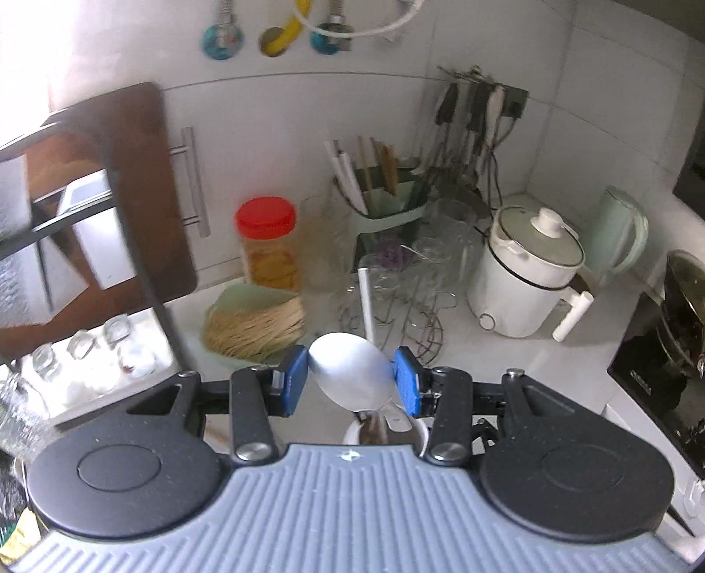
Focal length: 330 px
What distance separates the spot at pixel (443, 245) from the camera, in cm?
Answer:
Around 51cm.
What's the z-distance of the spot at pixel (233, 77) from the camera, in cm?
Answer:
Around 36cm.
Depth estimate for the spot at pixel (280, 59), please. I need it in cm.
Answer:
Around 38cm.
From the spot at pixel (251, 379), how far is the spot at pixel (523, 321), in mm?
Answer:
Around 533mm.
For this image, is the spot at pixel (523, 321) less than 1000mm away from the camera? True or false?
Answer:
True.
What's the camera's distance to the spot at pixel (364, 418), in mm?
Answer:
Around 271mm.
